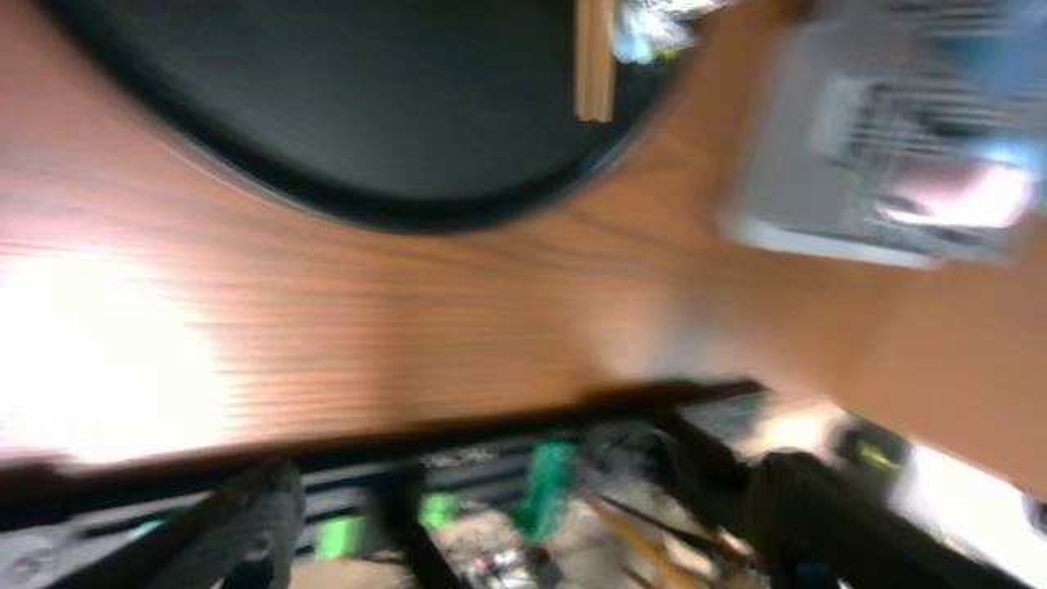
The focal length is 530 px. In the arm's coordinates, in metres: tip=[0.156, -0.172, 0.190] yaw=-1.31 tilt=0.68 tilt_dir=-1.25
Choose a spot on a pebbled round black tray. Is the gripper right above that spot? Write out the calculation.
Pebbled round black tray: at (383, 105)
Spot straight below the gripper: (247, 227)
Error right in the image: about 0.068 m
Error up in the image: about 0.048 m
Image right, in the arm's axes = (cos(yaw), sin(yaw)) = (cos(-1.31), sin(-1.31)) = (0.258, -0.966)
Image up, in the arm's axes = (-sin(yaw), cos(yaw)) = (0.966, 0.258)
Move = error right * image right + error up * image up = 0.068 * (0.258, -0.966) + 0.048 * (0.966, 0.258) = (0.064, -0.053) m
Target = tip + move = (0.156, -0.172) + (0.064, -0.053) = (0.220, -0.225) m
Distance to move = sqrt(0.064^2 + (-0.053)^2) = 0.083 m
Lined up (within 0.02 m)? 0.083 >= 0.02, so no
